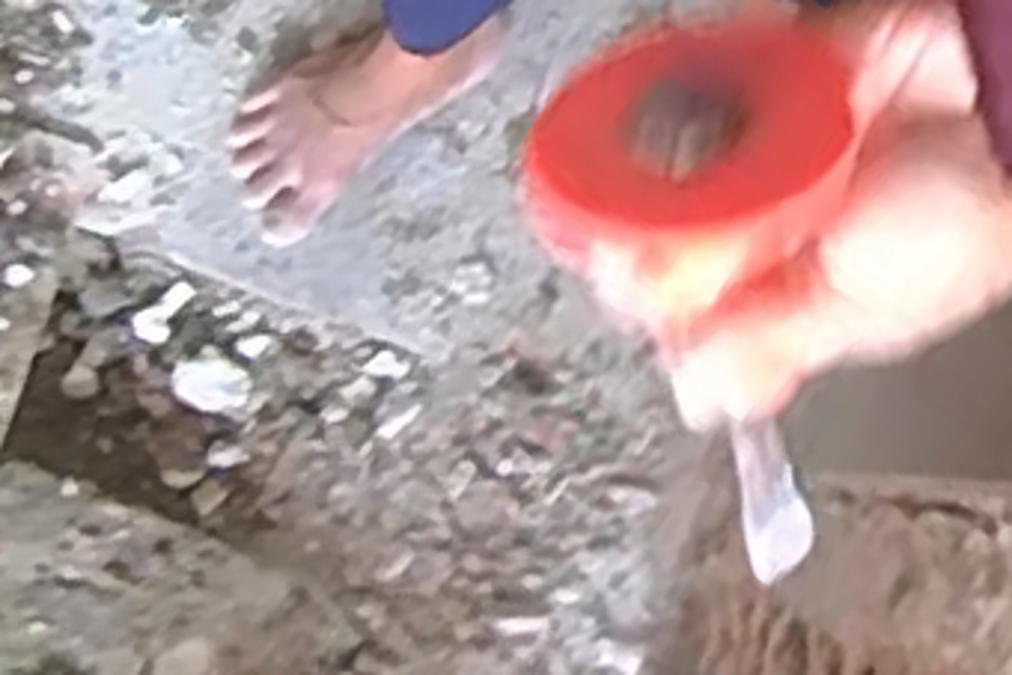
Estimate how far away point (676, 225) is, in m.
0.43
